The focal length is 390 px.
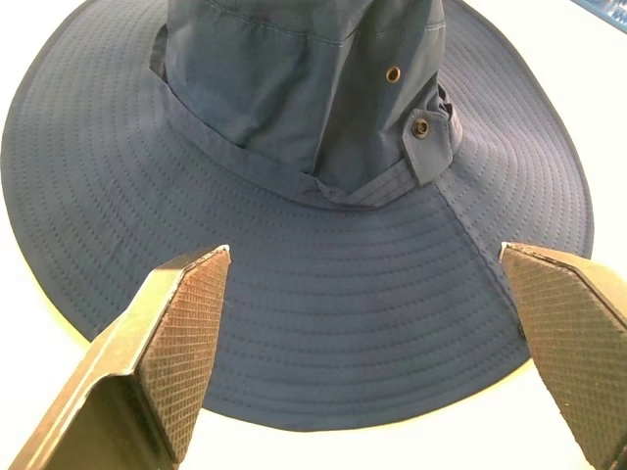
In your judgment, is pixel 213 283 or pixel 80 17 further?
pixel 80 17

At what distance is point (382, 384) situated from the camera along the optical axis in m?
0.163

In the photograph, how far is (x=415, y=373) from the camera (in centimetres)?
16.7

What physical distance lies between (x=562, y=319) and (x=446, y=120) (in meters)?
0.137

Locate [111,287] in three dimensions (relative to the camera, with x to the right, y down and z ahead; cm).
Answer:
(-8.2, 2.2, 16.0)

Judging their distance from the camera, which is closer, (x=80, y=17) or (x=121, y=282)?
(x=121, y=282)

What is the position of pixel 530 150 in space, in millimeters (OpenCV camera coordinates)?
(138, -53, 239)

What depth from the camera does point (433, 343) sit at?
0.567 ft

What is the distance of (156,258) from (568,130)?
0.271 metres

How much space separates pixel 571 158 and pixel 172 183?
0.241 metres

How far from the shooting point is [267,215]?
7.15 inches

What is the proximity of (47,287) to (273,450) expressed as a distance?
11.2cm

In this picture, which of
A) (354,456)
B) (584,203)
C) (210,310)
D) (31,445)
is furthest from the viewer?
(584,203)

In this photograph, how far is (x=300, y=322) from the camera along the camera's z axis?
0.169 m

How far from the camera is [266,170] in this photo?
17.5cm

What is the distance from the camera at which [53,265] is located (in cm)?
16.0

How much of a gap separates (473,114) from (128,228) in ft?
0.701

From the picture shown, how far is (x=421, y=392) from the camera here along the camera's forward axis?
16.4 cm

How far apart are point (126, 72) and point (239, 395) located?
17.5 cm

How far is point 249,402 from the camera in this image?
154mm

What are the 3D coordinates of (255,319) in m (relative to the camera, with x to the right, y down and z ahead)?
(-0.023, 0.037, 0.167)

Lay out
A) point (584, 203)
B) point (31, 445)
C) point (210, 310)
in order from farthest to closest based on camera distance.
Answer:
point (584, 203) > point (210, 310) > point (31, 445)
